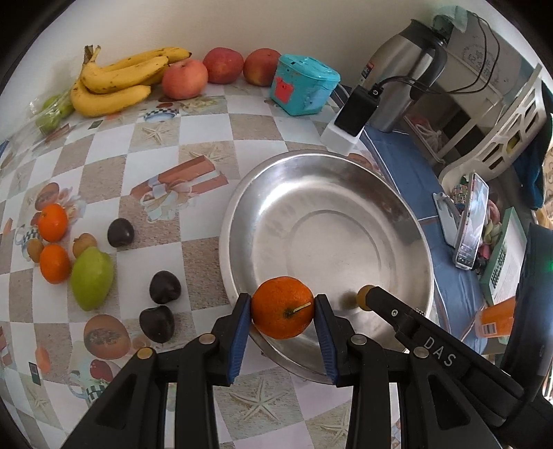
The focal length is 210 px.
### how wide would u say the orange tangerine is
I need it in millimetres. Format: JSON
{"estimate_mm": 34}

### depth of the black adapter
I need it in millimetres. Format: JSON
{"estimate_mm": 223}

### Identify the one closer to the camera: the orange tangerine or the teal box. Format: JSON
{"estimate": "orange tangerine"}

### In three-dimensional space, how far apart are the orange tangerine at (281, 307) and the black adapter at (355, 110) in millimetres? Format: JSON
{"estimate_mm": 254}

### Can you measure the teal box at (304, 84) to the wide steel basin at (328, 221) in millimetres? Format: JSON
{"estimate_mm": 196}

